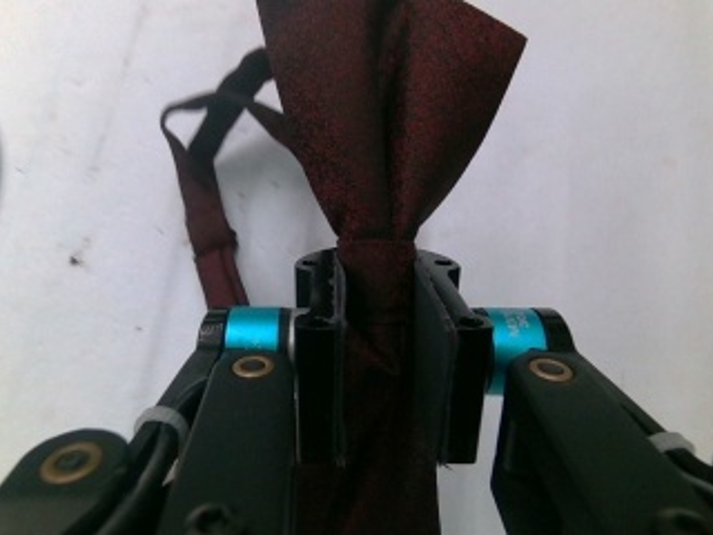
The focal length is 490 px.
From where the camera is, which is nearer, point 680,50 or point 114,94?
point 680,50

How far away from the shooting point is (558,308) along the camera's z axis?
15.9 centimetres

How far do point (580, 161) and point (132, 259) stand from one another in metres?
0.170

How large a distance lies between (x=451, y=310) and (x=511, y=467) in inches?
1.02

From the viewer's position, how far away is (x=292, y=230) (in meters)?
0.181

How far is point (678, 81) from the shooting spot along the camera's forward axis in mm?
174

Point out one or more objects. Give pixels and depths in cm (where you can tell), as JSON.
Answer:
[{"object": "dark red bow tie", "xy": [388, 123]}, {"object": "strap", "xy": [201, 212], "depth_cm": 18.8}]

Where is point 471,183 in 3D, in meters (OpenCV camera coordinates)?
(0.040, -0.030, 0.175)

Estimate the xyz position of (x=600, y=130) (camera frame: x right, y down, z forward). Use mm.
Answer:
(85, -48, 173)

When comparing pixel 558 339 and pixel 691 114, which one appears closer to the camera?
pixel 558 339

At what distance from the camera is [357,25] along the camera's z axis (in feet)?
0.299

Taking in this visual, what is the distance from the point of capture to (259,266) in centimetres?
17.8

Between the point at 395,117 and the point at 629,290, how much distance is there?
104 millimetres

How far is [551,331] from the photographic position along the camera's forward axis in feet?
0.279

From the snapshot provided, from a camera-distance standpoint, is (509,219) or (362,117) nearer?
(362,117)

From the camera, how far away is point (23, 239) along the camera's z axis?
199 mm

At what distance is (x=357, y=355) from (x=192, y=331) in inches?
3.93

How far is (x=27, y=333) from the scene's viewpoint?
18.6cm
